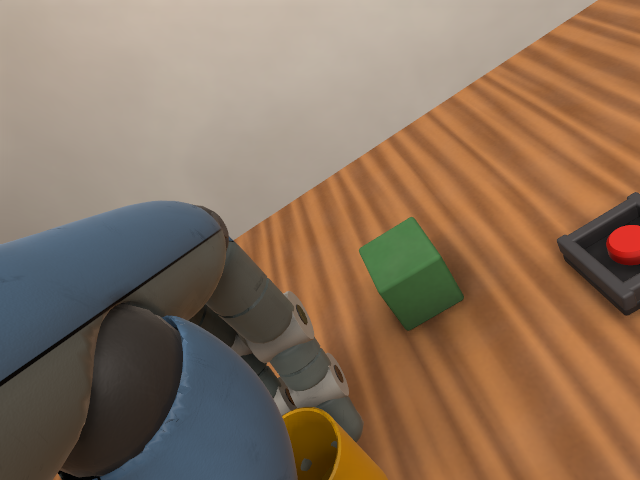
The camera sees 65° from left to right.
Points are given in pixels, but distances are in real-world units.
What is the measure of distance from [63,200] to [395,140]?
2.476 ft

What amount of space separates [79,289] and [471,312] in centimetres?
30.3

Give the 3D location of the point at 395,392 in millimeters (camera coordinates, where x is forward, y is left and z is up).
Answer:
(348, -52, -106)

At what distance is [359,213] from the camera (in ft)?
1.672

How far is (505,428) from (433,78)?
2.941 ft

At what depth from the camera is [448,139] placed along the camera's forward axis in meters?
0.516

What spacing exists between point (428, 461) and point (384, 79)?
0.868 meters

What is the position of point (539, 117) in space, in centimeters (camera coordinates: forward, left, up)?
(46.5, -20.4, 11.4)

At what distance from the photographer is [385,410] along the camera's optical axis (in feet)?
1.123

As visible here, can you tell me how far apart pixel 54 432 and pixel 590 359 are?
0.965ft

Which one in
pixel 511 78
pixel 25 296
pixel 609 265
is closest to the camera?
pixel 25 296

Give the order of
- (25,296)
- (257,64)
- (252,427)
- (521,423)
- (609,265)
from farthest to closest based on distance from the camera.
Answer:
(257,64) > (609,265) > (521,423) > (252,427) > (25,296)

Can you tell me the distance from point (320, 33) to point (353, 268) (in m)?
0.651

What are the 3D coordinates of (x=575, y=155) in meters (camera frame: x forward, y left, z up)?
(0.410, -0.209, 0.069)

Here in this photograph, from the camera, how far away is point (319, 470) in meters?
0.269

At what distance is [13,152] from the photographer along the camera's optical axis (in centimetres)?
94.4

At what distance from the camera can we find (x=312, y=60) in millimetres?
979

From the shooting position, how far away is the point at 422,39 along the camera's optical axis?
1.007 metres

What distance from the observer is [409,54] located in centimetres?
101.7

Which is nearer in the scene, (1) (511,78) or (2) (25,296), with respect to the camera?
(2) (25,296)

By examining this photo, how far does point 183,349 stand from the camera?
116mm

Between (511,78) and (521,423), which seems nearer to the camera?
(521,423)

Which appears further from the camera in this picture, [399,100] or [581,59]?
[399,100]
